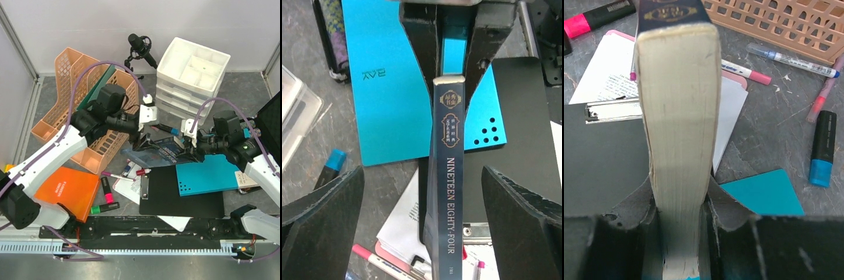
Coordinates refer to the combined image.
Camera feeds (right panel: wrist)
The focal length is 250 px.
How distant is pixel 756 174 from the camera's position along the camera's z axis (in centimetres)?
34.3

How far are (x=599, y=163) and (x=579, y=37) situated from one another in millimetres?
189

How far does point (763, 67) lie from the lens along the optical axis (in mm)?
379

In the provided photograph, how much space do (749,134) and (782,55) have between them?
0.124 m

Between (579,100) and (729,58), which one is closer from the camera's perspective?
(579,100)

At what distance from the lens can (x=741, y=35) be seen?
15.17 inches

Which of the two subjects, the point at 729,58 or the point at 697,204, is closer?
the point at 697,204

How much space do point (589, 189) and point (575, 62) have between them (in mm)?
180

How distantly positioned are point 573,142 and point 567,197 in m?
0.070

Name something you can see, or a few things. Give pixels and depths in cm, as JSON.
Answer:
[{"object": "book", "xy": [679, 87], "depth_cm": 5.3}]

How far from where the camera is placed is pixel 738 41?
0.382 m

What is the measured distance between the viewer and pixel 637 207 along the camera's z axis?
82mm

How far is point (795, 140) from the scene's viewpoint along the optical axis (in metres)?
0.361

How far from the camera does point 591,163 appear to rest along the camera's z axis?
312mm

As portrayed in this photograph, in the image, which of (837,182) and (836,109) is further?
(836,109)

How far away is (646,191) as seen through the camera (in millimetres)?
98

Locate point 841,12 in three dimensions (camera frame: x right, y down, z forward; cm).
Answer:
(16.6, -15.4, 31.7)

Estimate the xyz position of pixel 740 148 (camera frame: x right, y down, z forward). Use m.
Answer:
(0.049, 0.011, 0.348)
